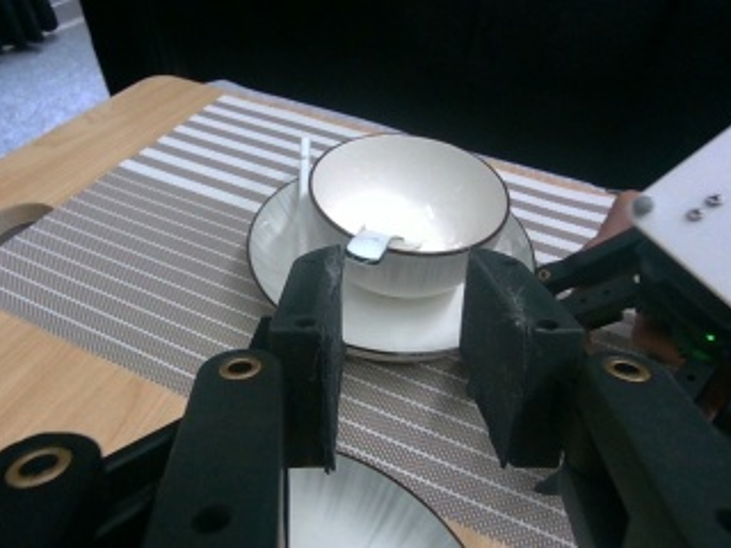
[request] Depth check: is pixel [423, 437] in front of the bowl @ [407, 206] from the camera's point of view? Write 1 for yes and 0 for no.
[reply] 1
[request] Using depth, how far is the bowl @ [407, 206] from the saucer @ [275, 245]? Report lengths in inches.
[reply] 3.5 inches
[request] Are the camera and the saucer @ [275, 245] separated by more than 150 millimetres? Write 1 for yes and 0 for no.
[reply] 1
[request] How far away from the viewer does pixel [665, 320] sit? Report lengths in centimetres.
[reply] 21.4 centimetres
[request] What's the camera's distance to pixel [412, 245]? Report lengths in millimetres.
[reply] 308 millimetres
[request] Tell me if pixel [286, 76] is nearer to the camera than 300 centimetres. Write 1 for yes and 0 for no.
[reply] 1
